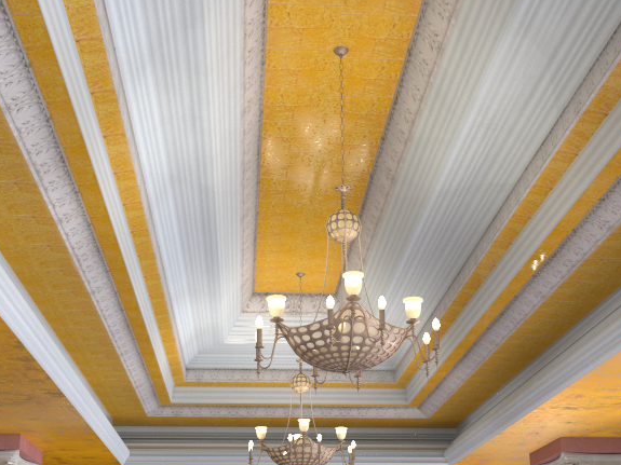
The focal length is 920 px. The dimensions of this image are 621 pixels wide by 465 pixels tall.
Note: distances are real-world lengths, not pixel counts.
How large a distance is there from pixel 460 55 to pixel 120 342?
13.2ft

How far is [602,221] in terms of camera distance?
5.81 metres

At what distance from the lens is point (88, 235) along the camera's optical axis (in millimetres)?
5993

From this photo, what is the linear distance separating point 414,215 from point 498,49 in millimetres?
2233

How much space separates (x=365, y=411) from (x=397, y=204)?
4.18 meters

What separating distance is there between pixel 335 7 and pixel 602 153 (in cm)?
175

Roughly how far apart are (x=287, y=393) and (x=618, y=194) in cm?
598

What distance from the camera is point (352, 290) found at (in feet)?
16.5

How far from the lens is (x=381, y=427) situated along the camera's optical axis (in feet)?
38.0

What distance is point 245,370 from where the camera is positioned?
1064 centimetres

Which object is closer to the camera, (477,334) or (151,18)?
(151,18)

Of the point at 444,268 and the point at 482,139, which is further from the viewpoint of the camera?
the point at 444,268

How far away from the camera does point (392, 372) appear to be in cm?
1076

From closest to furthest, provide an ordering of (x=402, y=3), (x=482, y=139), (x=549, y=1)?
(x=549, y=1) < (x=402, y=3) < (x=482, y=139)

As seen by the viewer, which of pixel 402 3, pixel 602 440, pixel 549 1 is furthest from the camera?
pixel 602 440

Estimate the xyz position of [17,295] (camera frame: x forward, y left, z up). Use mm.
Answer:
(5515, 1747, -372)

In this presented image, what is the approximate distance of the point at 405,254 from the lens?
792 cm

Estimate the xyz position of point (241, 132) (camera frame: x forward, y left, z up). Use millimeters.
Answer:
(6578, 476, 666)

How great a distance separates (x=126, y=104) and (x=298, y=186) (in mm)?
2677

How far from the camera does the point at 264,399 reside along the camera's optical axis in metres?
10.7

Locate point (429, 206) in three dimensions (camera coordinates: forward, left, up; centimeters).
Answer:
(706, -88, 18)

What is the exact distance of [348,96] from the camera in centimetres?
659
